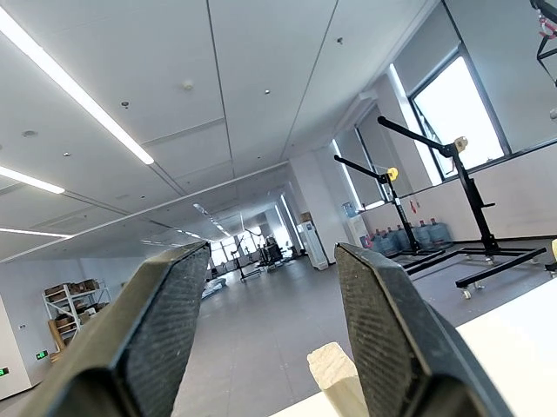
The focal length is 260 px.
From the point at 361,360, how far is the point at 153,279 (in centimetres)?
6.3

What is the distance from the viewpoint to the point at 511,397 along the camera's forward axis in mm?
335

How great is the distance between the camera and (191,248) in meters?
0.083

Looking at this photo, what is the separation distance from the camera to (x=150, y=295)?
6.2 cm

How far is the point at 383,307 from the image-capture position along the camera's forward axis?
0.064 m

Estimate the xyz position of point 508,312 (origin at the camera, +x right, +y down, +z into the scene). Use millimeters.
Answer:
(451, 166, 516)

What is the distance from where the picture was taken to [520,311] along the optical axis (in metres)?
0.500

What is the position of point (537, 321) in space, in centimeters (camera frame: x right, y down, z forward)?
(45.0, 16.4, 45.4)

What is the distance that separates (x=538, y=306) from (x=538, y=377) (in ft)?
0.698

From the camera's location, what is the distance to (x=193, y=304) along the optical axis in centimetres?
8.4

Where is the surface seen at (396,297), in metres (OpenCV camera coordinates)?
(0.028, 0.017, 0.063)

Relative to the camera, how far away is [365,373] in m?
0.077

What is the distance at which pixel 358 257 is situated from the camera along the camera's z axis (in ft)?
0.274

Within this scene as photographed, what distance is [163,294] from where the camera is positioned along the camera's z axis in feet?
0.215
